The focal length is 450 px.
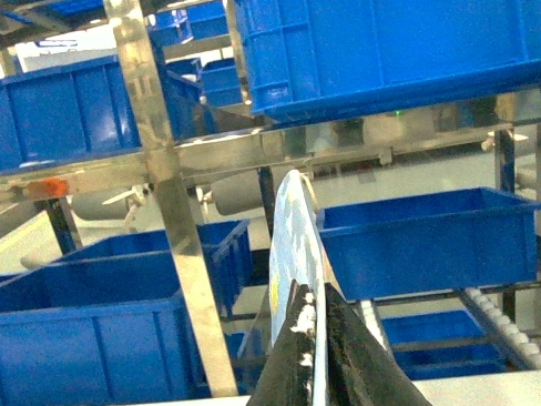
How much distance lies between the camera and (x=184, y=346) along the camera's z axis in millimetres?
687

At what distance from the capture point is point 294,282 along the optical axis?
127 mm

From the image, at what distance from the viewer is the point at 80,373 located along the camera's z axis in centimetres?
69.1

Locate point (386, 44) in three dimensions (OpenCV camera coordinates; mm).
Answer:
(120, -164, 458)

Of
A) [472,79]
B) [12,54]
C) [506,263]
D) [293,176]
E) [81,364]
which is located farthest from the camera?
[12,54]

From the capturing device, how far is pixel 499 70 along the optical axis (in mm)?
427

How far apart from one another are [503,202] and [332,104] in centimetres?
77.6

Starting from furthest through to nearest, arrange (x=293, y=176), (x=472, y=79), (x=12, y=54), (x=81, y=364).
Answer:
(x=12, y=54) > (x=81, y=364) > (x=472, y=79) > (x=293, y=176)

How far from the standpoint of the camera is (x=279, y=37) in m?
0.462

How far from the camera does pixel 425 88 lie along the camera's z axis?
1.483ft

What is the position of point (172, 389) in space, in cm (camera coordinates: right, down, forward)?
(-14.9, 28.6, 68.2)

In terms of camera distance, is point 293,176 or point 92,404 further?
point 92,404

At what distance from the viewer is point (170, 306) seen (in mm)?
649

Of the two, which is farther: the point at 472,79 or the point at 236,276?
the point at 236,276

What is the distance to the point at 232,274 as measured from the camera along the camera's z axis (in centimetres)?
107.1

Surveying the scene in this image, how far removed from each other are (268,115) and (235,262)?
684 millimetres

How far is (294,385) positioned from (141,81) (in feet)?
1.473

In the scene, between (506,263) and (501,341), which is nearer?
(501,341)

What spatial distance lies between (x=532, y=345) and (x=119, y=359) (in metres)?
0.644

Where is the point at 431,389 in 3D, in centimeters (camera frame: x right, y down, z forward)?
(20.2, 23.5, 55.6)

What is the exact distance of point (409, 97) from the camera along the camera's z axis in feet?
1.549

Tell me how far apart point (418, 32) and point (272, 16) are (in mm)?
151

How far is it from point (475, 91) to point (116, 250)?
1160 millimetres
